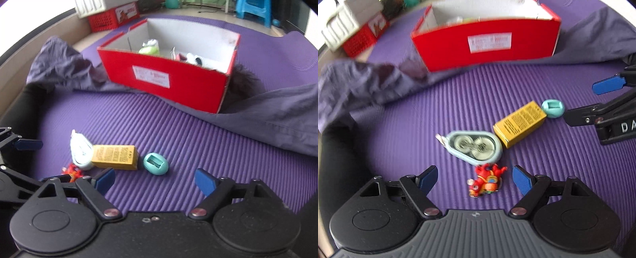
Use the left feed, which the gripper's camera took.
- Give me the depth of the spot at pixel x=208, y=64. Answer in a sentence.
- From the lens, the spot at pixel x=208, y=64 is about 35.2 cm away.
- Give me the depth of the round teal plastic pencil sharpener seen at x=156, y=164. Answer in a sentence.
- From the lens, the round teal plastic pencil sharpener seen at x=156, y=164 is about 22.2 cm away.
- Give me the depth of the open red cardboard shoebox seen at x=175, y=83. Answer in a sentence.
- From the lens, the open red cardboard shoebox seen at x=175, y=83 is about 24.8 cm away.
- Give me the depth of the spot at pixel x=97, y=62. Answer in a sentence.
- From the lens, the spot at pixel x=97, y=62 is about 45.9 cm away.
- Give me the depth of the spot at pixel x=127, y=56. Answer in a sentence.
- From the lens, the spot at pixel x=127, y=56 is about 24.6 cm away.
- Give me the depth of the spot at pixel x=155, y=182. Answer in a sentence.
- From the lens, the spot at pixel x=155, y=182 is about 21.8 cm away.
